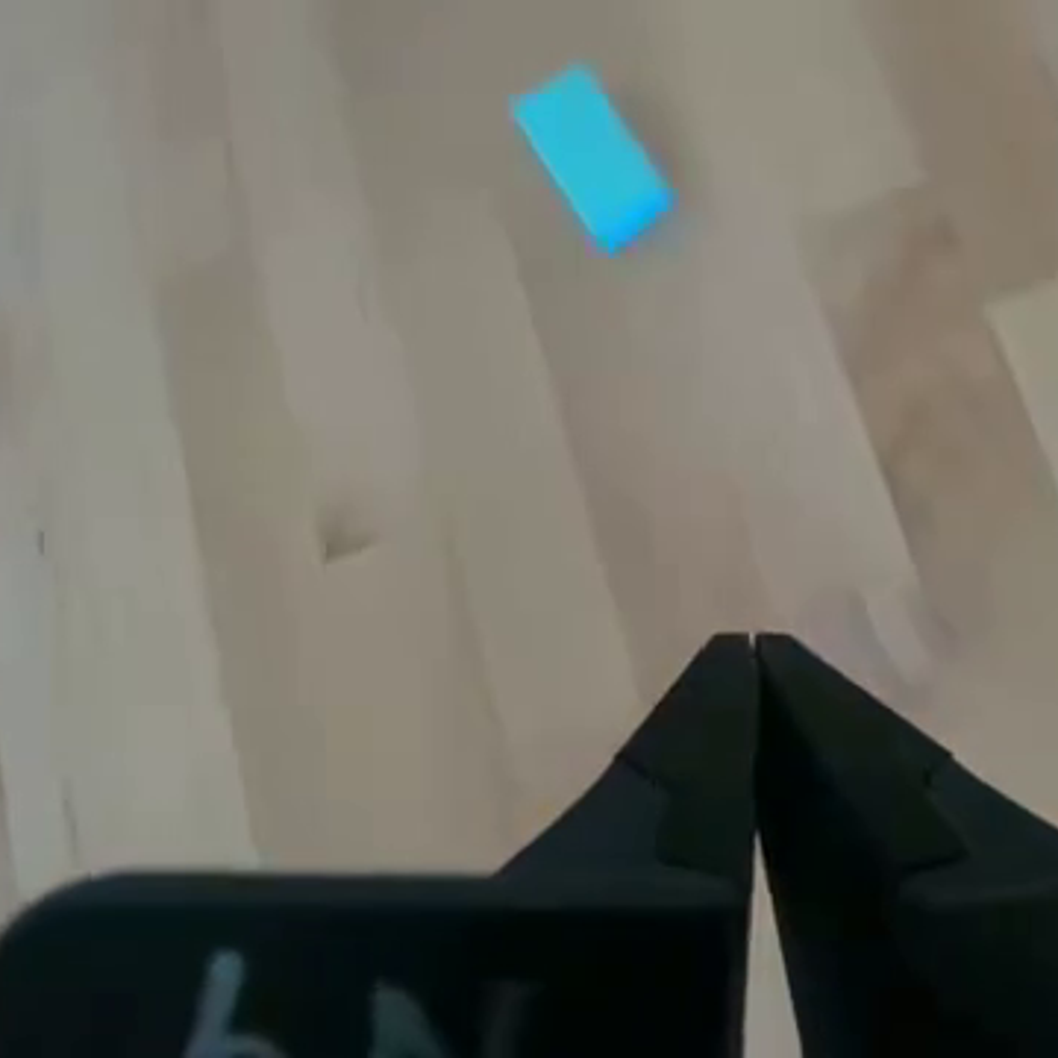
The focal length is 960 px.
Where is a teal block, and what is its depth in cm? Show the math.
Position in the image: (592, 154)
Edges: (546, 83), (644, 233)
Size in pixels = √((644 - 546)² + (233 - 83)²) = 179 px
True size ≈ 6.4 cm
Depth = focal length · true size / size in pixels = 960 · 6.4 / 179 = 34.3 cm
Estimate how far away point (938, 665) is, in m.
0.285
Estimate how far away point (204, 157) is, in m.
0.372
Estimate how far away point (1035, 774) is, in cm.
27.4
